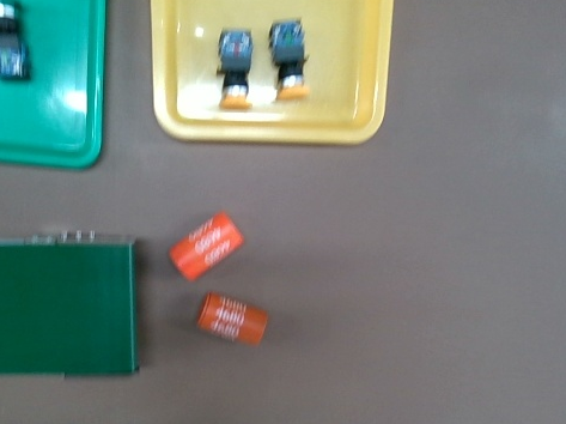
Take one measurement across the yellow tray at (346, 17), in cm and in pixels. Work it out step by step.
Real size ≈ 26.5 cm
Edges: (153, 64), (387, 64)
Apparent size = 387 - 153 = 234 px
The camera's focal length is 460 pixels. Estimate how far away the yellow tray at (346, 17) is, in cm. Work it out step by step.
Depth = focal length * real size / apparent size = 460 * 26.5 / 234 = 52.1 cm
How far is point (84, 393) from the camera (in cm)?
60.1
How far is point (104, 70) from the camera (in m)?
0.522
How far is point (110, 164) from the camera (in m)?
0.545
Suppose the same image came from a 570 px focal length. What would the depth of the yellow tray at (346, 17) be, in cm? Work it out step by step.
Depth = focal length * real size / apparent size = 570 * 26.5 / 234 = 64.6 cm
